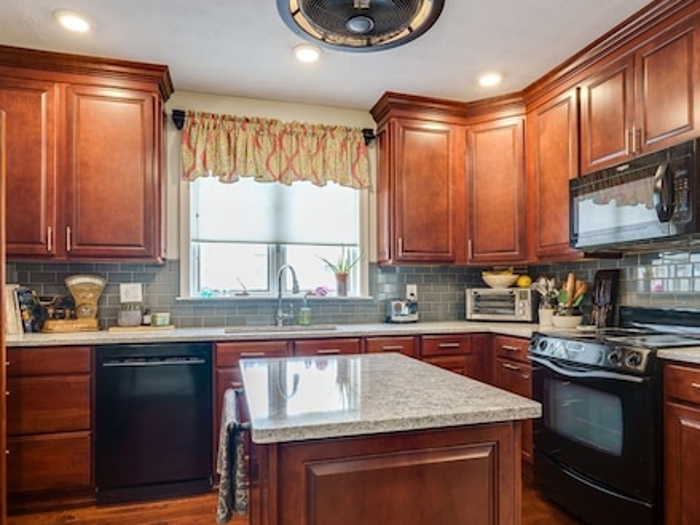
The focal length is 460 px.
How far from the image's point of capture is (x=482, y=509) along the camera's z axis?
110 cm

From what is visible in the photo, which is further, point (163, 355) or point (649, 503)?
point (163, 355)

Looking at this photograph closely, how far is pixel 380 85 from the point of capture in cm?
323

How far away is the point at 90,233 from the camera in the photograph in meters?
2.81

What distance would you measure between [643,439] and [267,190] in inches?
109

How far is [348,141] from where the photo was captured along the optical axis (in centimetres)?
361

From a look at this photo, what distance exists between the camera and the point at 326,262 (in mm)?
3591

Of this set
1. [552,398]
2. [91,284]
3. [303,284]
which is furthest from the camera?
[303,284]

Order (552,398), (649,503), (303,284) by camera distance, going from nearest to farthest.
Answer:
1. (649,503)
2. (552,398)
3. (303,284)

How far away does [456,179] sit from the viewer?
3505mm

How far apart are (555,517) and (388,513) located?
1.78m

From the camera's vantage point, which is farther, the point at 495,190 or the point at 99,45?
the point at 495,190

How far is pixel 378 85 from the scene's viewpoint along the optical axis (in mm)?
3232

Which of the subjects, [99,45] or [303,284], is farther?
[303,284]

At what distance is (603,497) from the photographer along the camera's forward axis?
2070 millimetres

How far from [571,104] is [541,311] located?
1.35 metres

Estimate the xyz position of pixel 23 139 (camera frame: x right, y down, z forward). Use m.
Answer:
(-1.88, -0.70, 2.73)

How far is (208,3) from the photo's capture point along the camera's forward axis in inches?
91.6

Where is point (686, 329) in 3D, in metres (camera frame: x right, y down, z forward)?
(1.78, 0.36, 2.42)

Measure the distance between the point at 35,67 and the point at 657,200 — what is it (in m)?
3.40

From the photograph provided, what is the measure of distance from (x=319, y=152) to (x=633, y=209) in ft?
6.93

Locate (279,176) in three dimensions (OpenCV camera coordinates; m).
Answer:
(-0.51, -0.62, 3.42)

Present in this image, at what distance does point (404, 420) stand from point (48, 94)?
2.89 m
